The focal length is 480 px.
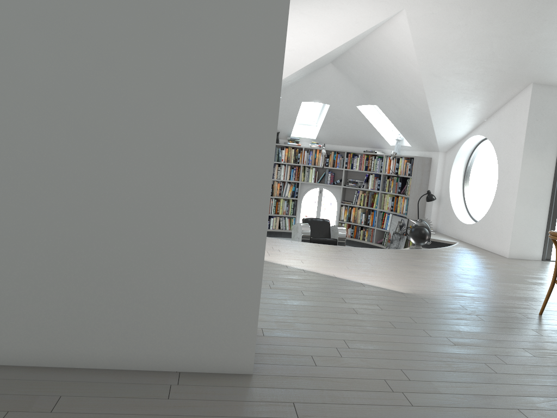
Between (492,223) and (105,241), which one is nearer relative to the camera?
(105,241)

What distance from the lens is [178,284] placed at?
7.72 feet

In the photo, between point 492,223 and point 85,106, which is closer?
point 85,106

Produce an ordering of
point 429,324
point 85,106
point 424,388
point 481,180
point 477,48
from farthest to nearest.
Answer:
point 481,180
point 477,48
point 429,324
point 424,388
point 85,106

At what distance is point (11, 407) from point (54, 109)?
1.27 meters

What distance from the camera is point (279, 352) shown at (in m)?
2.75

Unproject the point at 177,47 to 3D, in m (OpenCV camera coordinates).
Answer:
(-0.47, -0.68, 2.25)

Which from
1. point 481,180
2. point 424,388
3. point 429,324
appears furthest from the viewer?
point 481,180

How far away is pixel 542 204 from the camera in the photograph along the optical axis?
681 cm

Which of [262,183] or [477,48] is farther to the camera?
[477,48]

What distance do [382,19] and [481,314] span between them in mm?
3420

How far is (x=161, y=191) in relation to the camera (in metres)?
2.30

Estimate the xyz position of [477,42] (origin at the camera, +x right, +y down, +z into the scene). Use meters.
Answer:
(2.42, -1.84, 5.84)

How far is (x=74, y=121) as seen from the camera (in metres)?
2.22

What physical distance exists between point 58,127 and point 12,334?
1.00 metres

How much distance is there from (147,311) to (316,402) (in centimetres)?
91

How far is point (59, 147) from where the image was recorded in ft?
7.29

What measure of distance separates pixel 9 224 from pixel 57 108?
582 millimetres

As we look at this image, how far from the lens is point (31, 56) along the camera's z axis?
2173 mm

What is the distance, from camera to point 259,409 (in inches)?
83.5

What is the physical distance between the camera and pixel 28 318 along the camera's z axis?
89.7 inches

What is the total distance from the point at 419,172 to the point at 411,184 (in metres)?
0.28

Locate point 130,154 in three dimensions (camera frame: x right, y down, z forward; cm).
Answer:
(-70, -19, 227)
